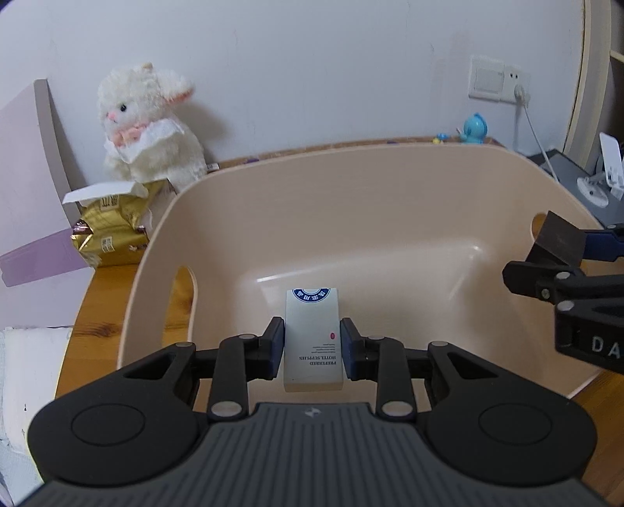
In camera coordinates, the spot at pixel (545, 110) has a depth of 47.0 cm.
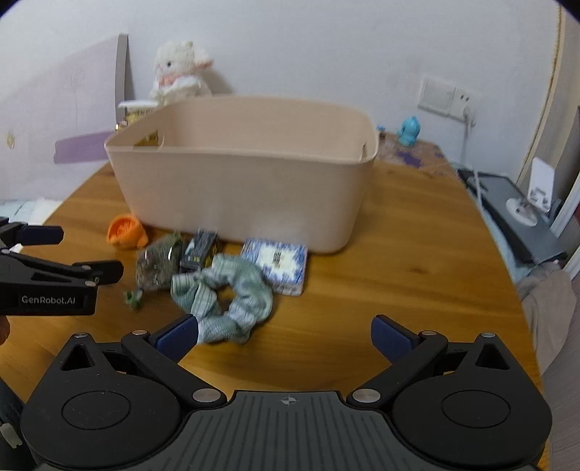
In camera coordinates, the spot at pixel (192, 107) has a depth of 35.6 cm.
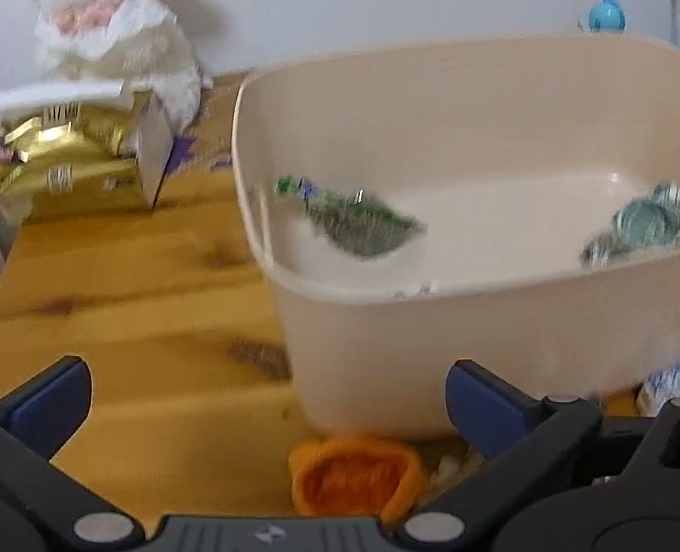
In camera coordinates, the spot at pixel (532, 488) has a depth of 7.5 cm.
